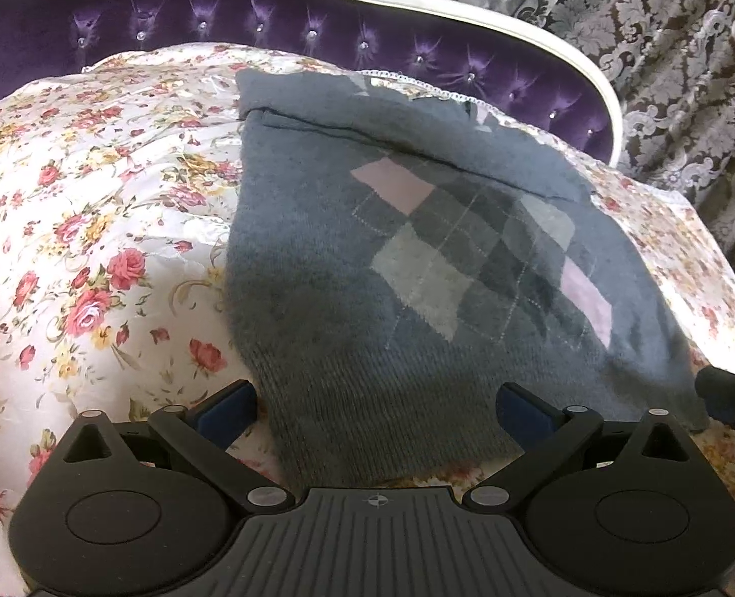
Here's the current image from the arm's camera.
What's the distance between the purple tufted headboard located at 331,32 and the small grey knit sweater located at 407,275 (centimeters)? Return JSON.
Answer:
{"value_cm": 53.3}
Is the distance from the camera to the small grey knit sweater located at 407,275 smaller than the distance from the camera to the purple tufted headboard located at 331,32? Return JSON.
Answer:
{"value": true}
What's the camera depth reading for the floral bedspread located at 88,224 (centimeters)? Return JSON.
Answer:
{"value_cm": 17.1}
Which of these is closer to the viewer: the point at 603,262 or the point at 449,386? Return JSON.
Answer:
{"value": "point at 449,386"}
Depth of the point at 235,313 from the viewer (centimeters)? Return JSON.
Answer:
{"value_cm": 14.8}
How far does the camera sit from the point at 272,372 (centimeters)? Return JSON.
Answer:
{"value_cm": 13.3}
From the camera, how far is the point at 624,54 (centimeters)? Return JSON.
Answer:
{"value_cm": 50.5}
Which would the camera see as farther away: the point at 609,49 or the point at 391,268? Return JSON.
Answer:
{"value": "point at 609,49"}
